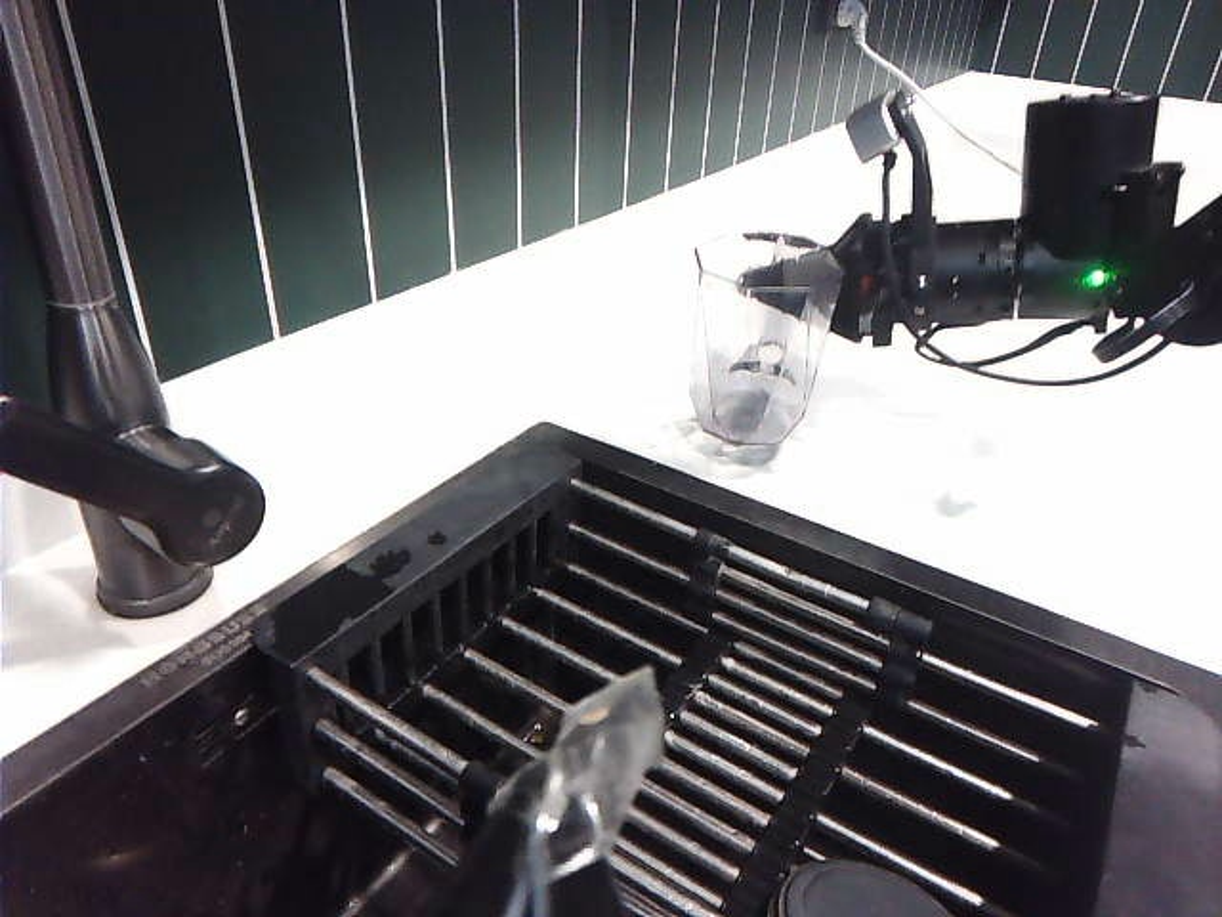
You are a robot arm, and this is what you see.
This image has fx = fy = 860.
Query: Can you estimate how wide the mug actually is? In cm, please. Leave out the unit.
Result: 7.1
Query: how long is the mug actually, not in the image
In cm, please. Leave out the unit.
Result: 12.2
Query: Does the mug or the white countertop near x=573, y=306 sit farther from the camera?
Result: white countertop
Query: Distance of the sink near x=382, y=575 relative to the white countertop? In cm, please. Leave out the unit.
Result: 38.7
